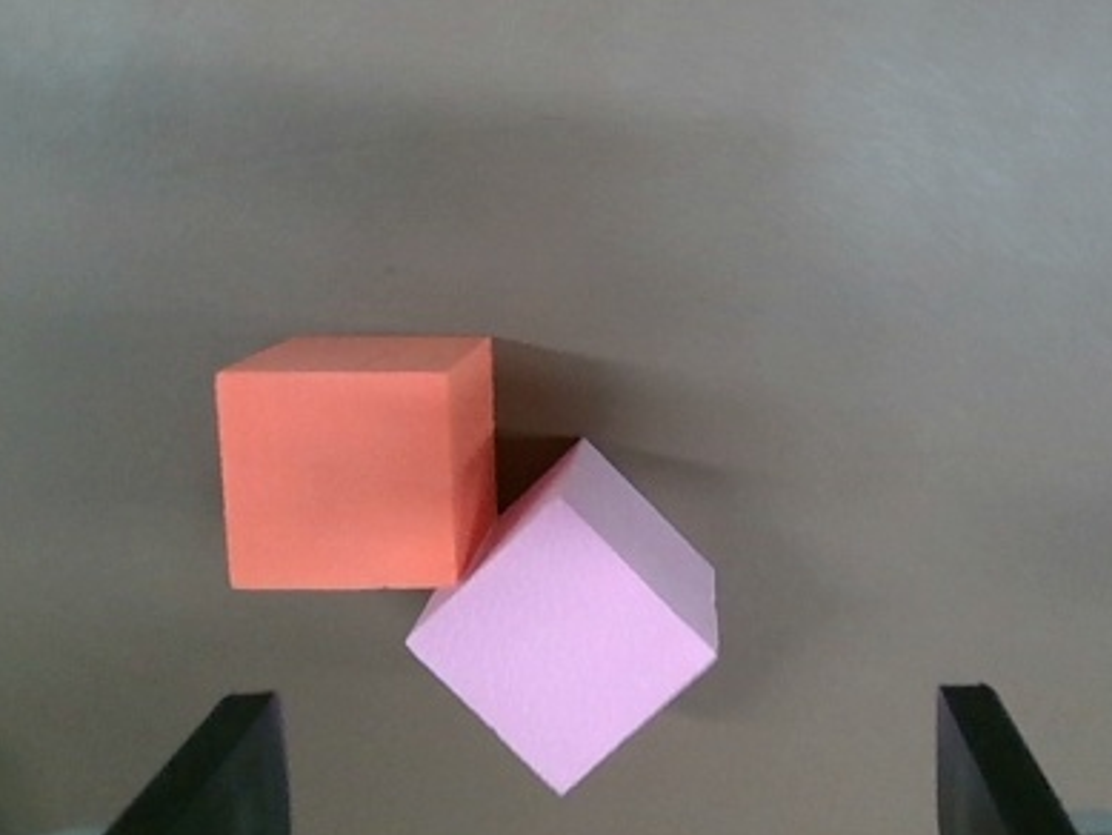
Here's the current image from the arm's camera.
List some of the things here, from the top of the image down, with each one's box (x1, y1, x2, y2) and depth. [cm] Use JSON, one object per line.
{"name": "orange cube", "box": [217, 337, 497, 589], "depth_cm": 29.0}
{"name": "pink cube", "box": [409, 443, 718, 795], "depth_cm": 29.0}

